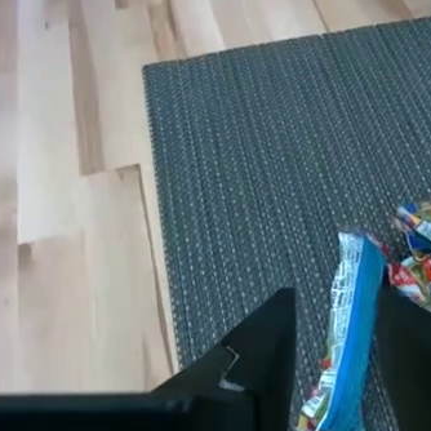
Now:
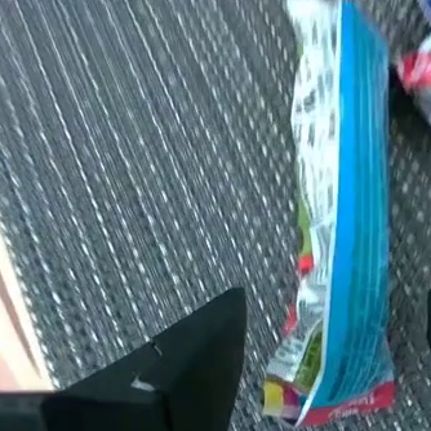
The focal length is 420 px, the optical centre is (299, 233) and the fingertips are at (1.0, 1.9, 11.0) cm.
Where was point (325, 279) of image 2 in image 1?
[335, 370]
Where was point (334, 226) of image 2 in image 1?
[344, 346]
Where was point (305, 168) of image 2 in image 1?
[334, 316]
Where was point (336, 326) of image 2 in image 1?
[337, 392]
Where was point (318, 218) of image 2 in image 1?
[336, 342]
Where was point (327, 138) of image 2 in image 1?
[347, 303]
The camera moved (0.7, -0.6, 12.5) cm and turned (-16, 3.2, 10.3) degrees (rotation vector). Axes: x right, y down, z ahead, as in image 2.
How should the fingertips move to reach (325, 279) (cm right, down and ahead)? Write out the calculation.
In image 1: (335, 370)
Lens distortion: small
With the camera's turn undone = (335, 370) rotated by (16, -3.2, -10.3) degrees = (323, 242)
Shift in y = 242 − 279 = -37 px
Pixels from centre = 242 − 233 = 9 px
Depth = (focal length × move down − pixels from centre × move ahead) ÷ shift = (420 × (-0.6) − 9 × 12.5) ÷ (-37) = (-252 − 112.5) ÷ (-37) = -364.5 ÷ (-37) = 9.9 cm
Right of the camera = (x − centre x) × depth ÷ focal length = (325 − 299) × 9.9 ÷ 420 = 0.6 cm
Down from the camera = (y − centre y) × depth ÷ focal length = (279 − 233) × 9.9 ÷ 420 = 1.1 cm
From the fingertips = (right, down, depth) − fingertips = (0.6, 1.1, 9.9) − (1.0, 1.9, 11.0) = (-0.4, -0.8, -1.1) cm
Between the fingers? maybe
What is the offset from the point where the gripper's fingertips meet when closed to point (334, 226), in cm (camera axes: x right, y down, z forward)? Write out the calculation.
In image 1: (344, 346)
Lens distortion: small
With the camera's turn undone = (344, 346) rotated by (16, -3.2, -10.3) degrees = (328, 219)
Shift in y = 219 − 226 = -7 px, too small to triangulate
Depth by eye ≈ 10.0 cm
Right of the camera = (x − centre x) × depth ÷ focal length = (334 − 299) × 10.0 ÷ 420 = 0.8 cm
Down from the camera = (y − centre y) × depth ÷ focal length = (226 − 233) × 10.0 ÷ 420 = -0.2 cm
From the fingertips = (right, down, depth) − fingertips = (0.8, -0.2, 10.0) − (1.0, 1.9, 11.0) = (-0.2, -2.1, -1.0) cm
Between the fingers? no
